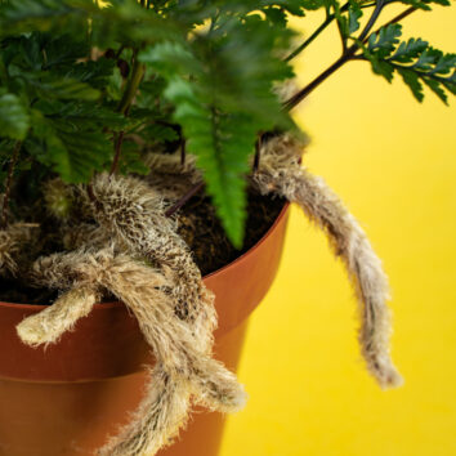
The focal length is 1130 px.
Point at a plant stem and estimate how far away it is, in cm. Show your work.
Pixel: (126, 106)
Endpoints: (111, 174), (137, 49)
Size in pixels = √((137 − 111)² + (174 − 49)²) = 128 px
Real size ≈ 3.8 cm
Depth = focal length × real size ÷ size in pixels = 1130 × 3.8 ÷ 128 = 33.5 cm
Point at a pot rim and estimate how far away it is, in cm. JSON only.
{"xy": [101, 304], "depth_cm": 35.2}
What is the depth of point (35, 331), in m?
0.330
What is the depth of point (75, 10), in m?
0.291
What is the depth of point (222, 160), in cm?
26.7
